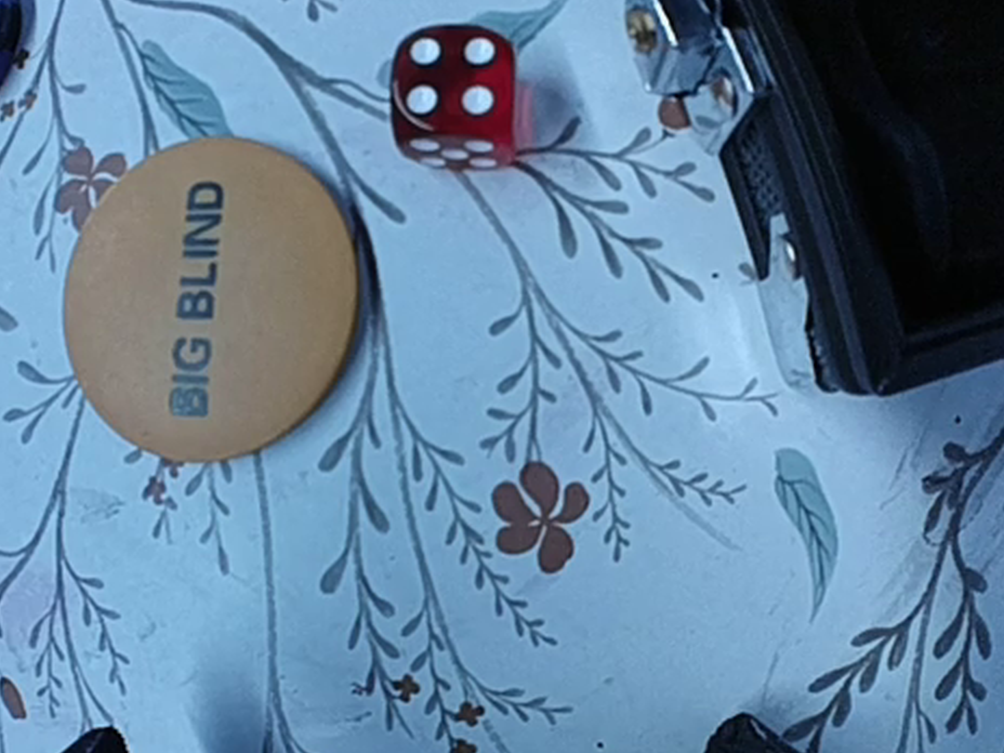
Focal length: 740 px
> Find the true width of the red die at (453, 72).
1.5 centimetres
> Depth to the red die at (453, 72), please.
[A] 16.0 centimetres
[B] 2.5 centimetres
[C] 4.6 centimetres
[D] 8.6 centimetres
D
